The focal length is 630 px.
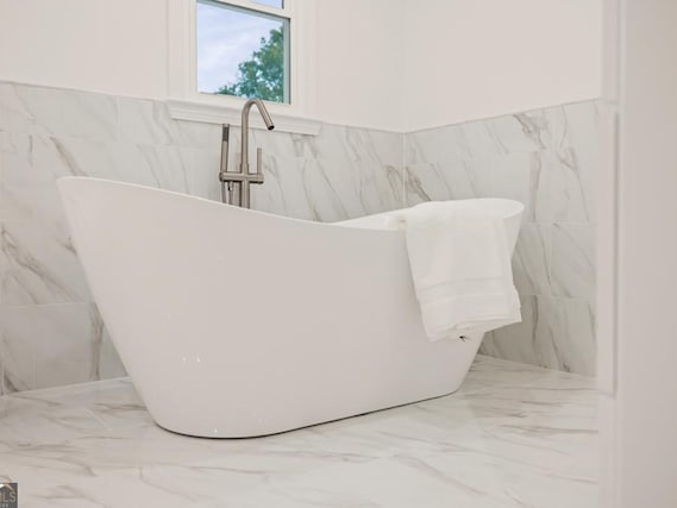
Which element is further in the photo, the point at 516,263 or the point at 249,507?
the point at 516,263

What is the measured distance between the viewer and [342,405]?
1891 mm

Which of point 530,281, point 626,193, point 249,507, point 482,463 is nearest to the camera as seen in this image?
point 626,193

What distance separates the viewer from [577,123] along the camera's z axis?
8.44 ft

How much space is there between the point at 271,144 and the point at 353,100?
59cm

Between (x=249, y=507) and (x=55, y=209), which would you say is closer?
(x=249, y=507)

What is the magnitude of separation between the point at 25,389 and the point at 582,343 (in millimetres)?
2151

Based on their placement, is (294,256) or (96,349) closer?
(294,256)

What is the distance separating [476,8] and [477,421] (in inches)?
79.3

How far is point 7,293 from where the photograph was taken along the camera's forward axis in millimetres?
2222

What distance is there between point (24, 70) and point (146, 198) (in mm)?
1113

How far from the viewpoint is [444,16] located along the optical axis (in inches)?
125

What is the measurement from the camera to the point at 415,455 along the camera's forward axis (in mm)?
1608

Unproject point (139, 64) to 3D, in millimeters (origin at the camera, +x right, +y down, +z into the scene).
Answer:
(-799, -761, 2504)

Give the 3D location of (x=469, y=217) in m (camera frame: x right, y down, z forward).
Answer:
(0.39, -0.11, 1.91)

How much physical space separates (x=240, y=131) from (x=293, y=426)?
4.64 feet

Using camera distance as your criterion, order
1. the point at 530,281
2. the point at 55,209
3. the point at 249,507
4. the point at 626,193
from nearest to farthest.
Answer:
the point at 626,193, the point at 249,507, the point at 55,209, the point at 530,281

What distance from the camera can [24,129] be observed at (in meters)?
2.24

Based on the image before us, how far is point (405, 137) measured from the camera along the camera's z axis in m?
3.41

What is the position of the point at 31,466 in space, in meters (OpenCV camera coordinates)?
(-0.74, 0.51, 1.50)

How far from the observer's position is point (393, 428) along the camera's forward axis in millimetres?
1832

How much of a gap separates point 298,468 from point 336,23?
2.34m

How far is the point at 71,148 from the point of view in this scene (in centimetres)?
234
